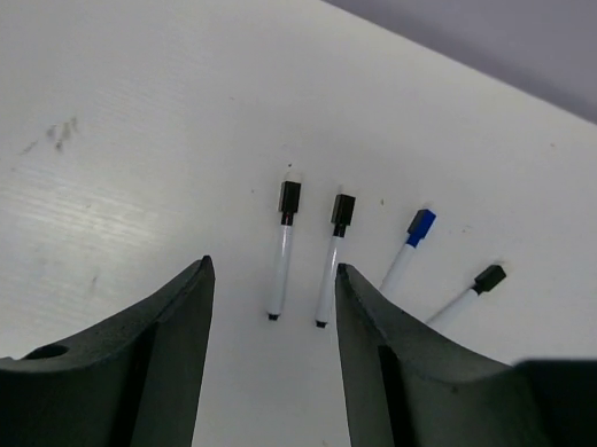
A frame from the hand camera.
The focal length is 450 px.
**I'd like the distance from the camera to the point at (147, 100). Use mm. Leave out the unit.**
313

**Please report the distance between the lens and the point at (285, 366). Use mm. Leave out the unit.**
332

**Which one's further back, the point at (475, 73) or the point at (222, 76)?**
point at (475, 73)

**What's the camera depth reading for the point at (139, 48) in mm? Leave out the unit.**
313

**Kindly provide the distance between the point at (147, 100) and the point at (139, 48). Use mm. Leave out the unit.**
37

